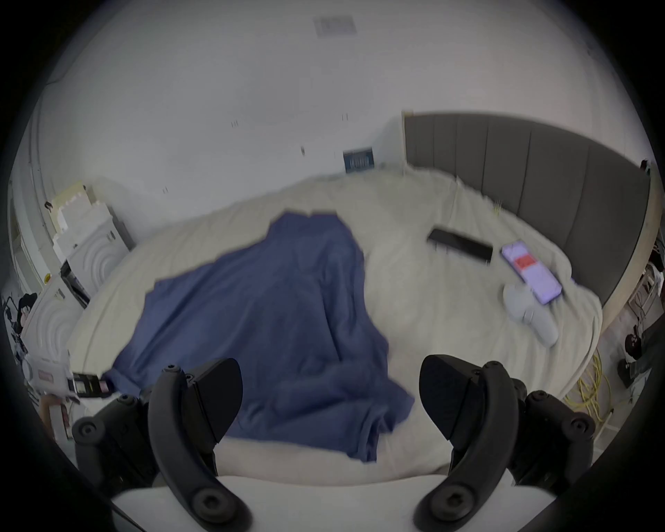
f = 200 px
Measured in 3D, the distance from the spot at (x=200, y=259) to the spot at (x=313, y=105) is 96.1 cm.
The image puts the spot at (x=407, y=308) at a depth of 29.4 cm.
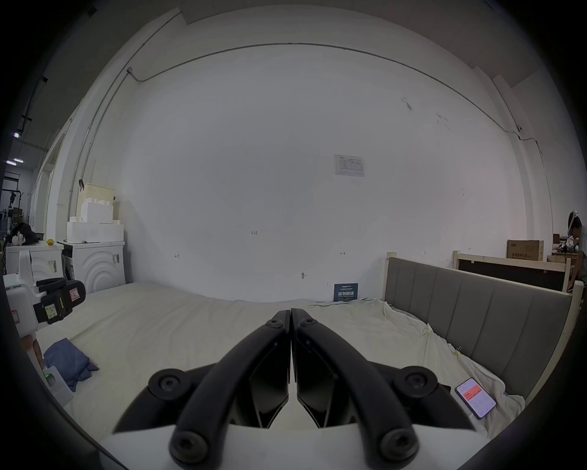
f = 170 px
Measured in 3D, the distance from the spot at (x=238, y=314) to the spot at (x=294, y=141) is 122.0 cm.
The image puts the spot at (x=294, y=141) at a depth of 117.5 cm.
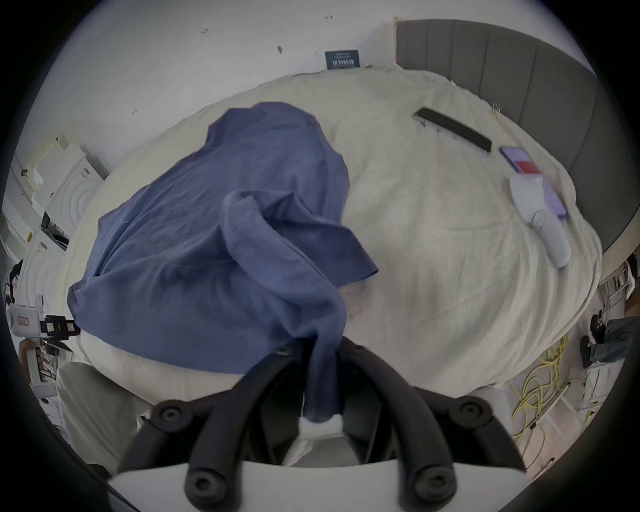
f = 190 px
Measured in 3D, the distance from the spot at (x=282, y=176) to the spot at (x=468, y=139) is 31.4 cm.
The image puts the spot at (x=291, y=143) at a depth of 24.3 cm.
